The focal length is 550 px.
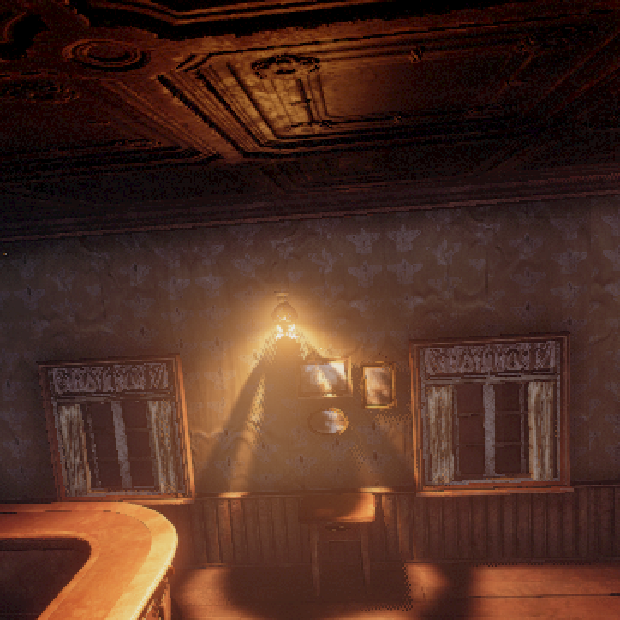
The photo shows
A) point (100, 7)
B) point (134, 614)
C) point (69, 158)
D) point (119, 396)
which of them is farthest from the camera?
point (119, 396)

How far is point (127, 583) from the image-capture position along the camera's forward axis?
4138 millimetres

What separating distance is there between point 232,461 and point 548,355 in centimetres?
350

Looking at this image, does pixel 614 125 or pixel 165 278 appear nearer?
pixel 614 125

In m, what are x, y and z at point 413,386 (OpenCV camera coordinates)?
(1.06, 0.80, 5.60)

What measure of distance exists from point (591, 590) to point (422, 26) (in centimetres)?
554

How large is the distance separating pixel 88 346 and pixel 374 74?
4968 millimetres

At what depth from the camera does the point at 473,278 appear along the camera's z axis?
553 centimetres

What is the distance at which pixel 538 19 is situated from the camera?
1537 millimetres

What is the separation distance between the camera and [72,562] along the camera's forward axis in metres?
5.01

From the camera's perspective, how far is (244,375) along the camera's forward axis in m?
5.82

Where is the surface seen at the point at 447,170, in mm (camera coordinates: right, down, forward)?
(1053, -1053, 4258)

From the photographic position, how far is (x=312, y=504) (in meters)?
5.56

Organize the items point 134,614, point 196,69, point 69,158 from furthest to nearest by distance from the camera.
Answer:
point 134,614 → point 69,158 → point 196,69

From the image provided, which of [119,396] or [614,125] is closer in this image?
[614,125]

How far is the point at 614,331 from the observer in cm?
546

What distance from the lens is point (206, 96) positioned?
200 cm

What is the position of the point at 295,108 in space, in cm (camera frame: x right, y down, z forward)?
(-6, -80, 224)

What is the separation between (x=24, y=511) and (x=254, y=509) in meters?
2.38

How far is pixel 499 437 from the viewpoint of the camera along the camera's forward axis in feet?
40.9

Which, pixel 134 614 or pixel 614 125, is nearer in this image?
pixel 614 125

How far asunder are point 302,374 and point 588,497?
10.7 ft

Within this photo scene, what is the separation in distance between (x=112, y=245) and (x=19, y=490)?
3.03m
